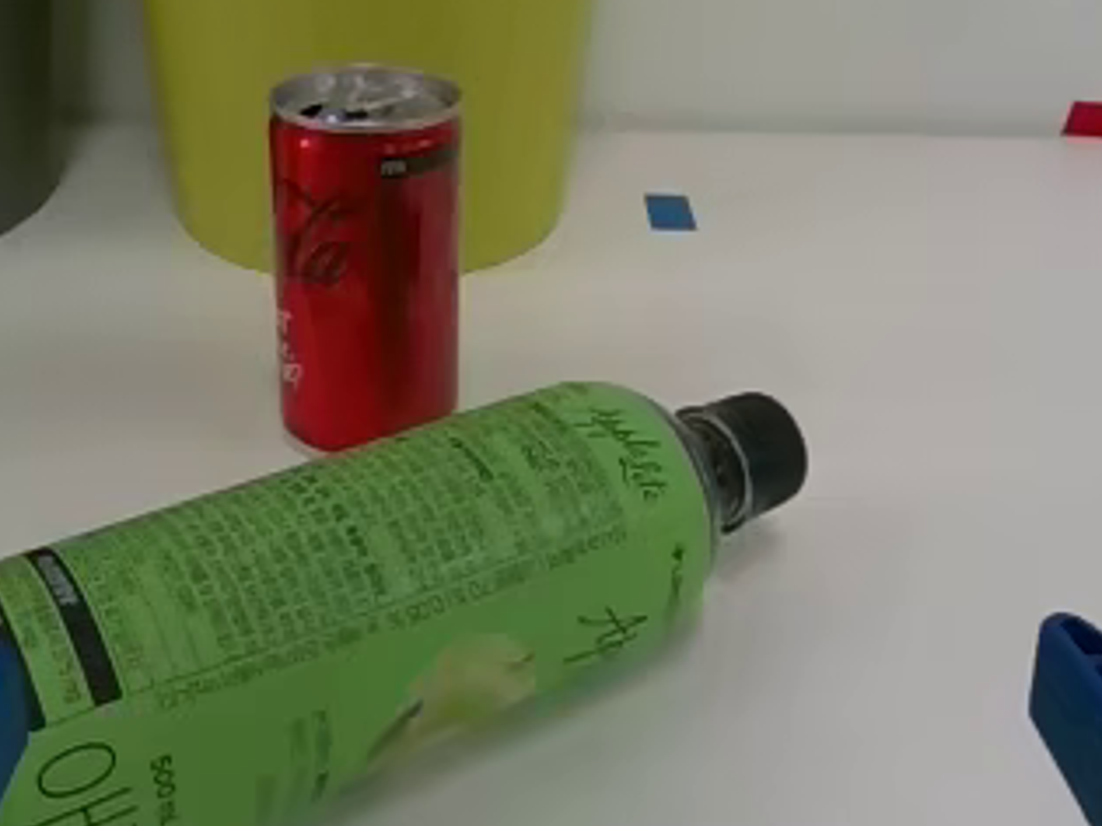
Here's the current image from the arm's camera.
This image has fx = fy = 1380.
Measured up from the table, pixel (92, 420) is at 0.0 cm.
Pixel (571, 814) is 0.0 cm above the table.
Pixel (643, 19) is 5.3 cm above the table.
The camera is 22.1 cm above the table.
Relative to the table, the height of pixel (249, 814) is 2.4 cm.
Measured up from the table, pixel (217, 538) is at 6.3 cm.
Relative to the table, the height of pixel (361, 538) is 6.1 cm.
